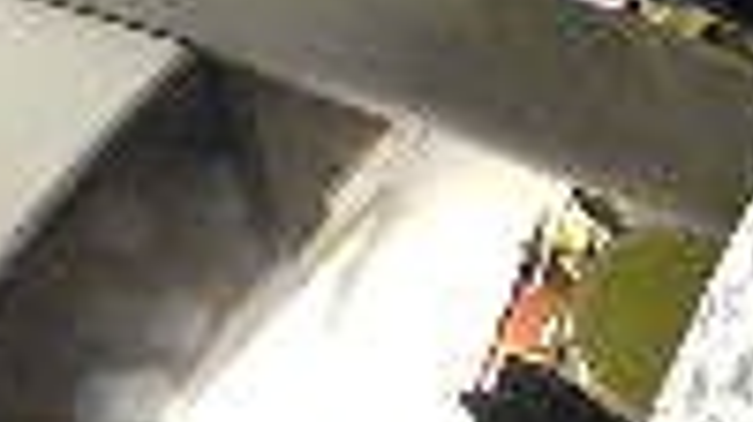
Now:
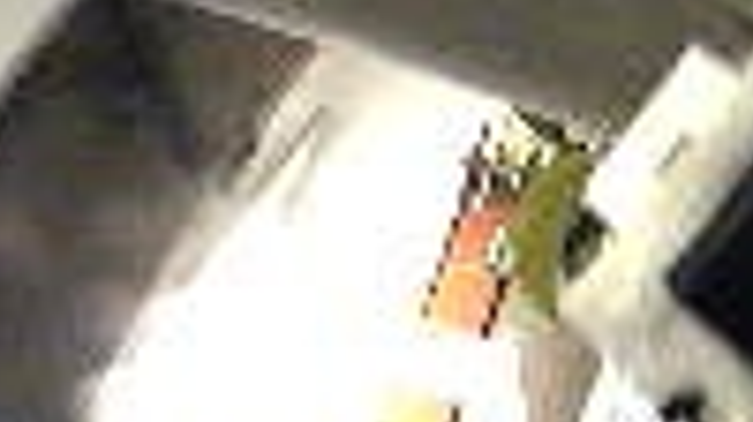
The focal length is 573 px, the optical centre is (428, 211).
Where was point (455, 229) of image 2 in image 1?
[508, 316]
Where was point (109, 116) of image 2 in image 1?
[192, 178]
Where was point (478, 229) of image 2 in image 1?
[531, 314]
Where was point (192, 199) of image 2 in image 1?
[262, 261]
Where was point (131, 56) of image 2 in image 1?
[219, 123]
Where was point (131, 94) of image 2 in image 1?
[216, 158]
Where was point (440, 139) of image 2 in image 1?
[499, 226]
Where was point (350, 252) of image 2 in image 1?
[401, 331]
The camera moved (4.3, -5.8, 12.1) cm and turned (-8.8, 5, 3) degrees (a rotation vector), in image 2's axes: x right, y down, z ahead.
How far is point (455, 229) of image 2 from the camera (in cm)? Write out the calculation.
Match in image 1: (508, 316)
Lens distortion: small
Without the rotation = (508, 316) rotated by (8.8, -5, -3) degrees = (460, 223)
Disparity in y = 223 - 229 = -6 px, too small to triangulate
Estimated depth: about 539.4 cm
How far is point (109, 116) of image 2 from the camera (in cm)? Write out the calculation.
Match in image 1: (192, 178)
Lens distortion: too large to triangulate
Estimated depth: about 207.1 cm
